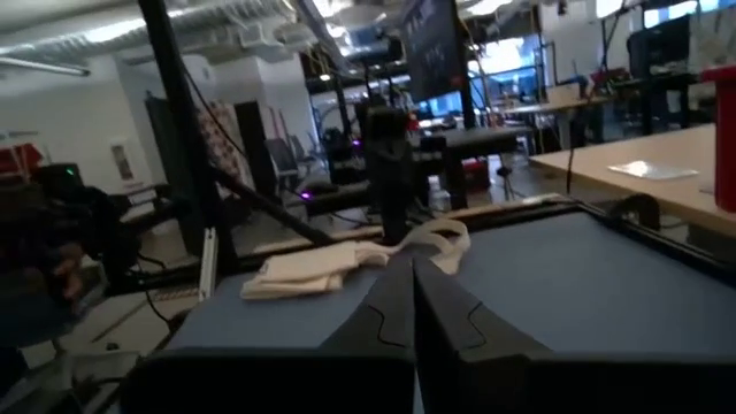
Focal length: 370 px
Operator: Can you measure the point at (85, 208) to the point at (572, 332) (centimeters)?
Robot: ~89.3 centimeters
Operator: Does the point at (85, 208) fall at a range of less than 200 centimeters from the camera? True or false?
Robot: True
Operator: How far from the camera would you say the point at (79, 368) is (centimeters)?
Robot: ~211.5 centimeters
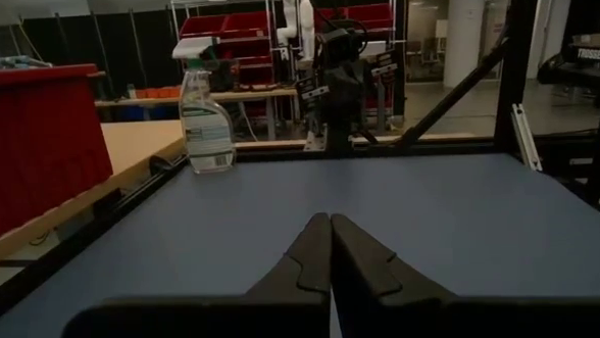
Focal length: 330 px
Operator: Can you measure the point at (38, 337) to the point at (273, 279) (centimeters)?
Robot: ~39.0 centimeters
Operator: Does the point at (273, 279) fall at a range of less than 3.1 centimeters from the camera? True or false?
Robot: False
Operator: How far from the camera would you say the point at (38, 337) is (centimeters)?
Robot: ~32.5 centimeters
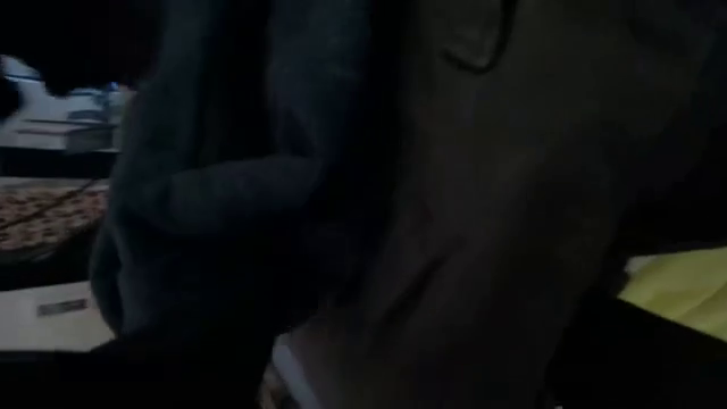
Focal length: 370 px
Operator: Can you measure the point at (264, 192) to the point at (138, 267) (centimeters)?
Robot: ~3.7 centimeters
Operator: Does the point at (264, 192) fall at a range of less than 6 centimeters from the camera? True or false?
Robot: False
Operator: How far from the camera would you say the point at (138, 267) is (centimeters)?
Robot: ~9.1 centimeters
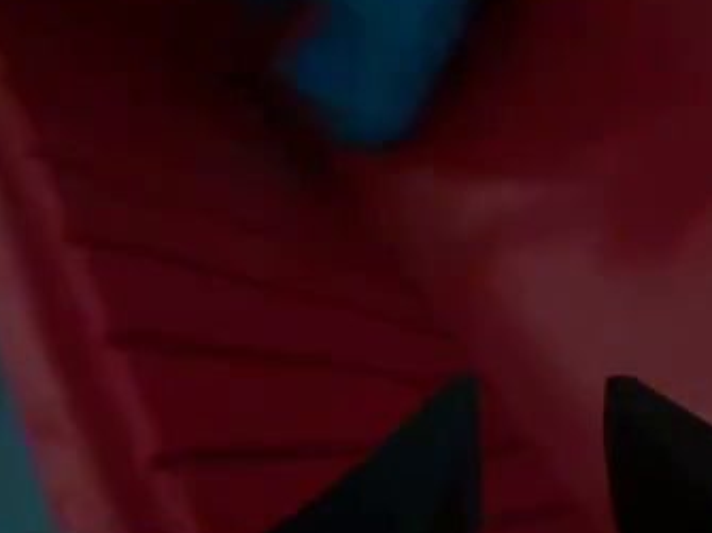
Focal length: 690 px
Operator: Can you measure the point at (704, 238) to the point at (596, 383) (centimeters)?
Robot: ~6.8 centimeters
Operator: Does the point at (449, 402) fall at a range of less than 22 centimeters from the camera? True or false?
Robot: True
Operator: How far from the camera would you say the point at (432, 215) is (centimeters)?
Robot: ~31.4 centimeters
